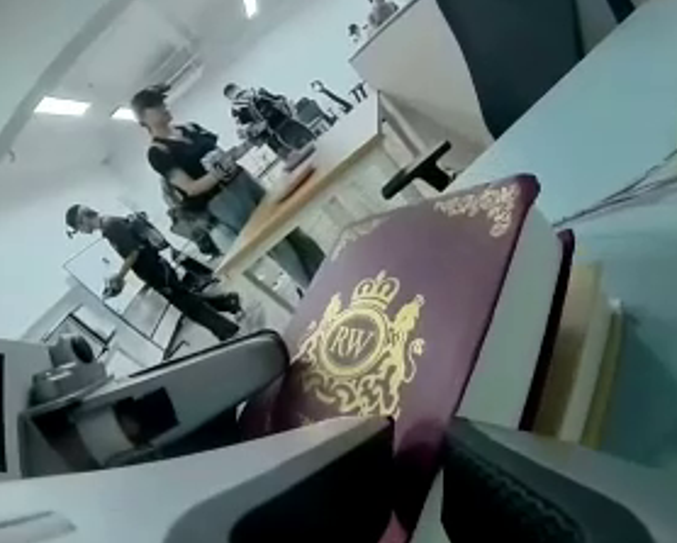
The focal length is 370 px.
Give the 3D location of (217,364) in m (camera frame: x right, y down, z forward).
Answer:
(-0.058, 0.044, 0.176)

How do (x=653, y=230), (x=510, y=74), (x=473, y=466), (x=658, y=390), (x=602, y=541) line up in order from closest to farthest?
(x=602, y=541) → (x=473, y=466) → (x=658, y=390) → (x=653, y=230) → (x=510, y=74)

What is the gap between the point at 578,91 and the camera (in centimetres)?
35.9

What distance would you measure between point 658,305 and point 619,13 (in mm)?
661

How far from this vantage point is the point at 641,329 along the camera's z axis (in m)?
0.155

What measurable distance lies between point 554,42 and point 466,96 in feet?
2.524

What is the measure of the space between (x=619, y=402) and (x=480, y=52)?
2.823 ft

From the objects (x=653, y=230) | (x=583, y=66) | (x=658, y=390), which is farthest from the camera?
(x=583, y=66)

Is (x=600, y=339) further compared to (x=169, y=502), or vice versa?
(x=600, y=339)

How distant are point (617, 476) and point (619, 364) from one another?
13.1 cm

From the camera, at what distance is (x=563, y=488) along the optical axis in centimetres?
6.0

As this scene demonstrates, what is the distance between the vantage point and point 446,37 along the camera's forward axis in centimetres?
101.0

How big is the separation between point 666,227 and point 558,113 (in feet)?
0.841

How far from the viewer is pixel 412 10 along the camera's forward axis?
104.4 cm

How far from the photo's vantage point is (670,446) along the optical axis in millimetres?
112

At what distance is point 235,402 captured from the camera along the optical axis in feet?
0.579

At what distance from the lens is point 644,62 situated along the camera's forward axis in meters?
0.287

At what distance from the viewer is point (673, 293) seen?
14.9cm

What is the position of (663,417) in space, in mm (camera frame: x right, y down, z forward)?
(144, 73, 122)

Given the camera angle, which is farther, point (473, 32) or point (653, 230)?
point (473, 32)

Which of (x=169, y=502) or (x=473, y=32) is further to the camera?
(x=473, y=32)

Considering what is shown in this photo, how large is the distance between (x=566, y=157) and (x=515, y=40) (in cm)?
47.5

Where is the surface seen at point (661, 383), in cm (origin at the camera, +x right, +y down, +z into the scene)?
(15.1, 5.9, 13.1)
